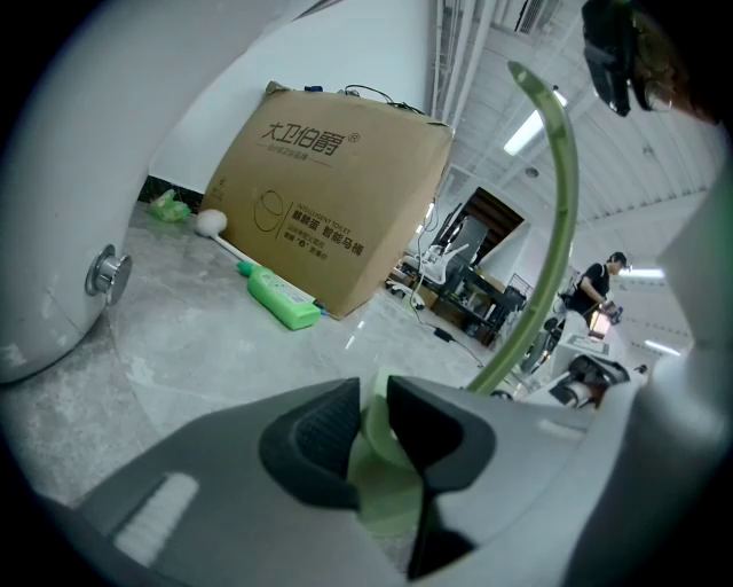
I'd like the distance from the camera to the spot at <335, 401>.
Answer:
Relative to the camera, the spot at <335, 401> sits at a depth of 8.0 cm.
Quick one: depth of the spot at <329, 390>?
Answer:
The spot at <329, 390> appears at a camera distance of 8.6 cm.
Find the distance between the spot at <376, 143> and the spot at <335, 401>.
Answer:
The segment joining the spot at <376, 143> and the spot at <335, 401> has a length of 56.1 cm.
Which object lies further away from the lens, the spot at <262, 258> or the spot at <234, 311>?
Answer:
Comparing the spot at <262, 258> with the spot at <234, 311>, the object at greater depth is the spot at <262, 258>.
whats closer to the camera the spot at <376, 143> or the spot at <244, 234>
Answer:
Of the spot at <376, 143> and the spot at <244, 234>, the one in front from the camera's view is the spot at <376, 143>.
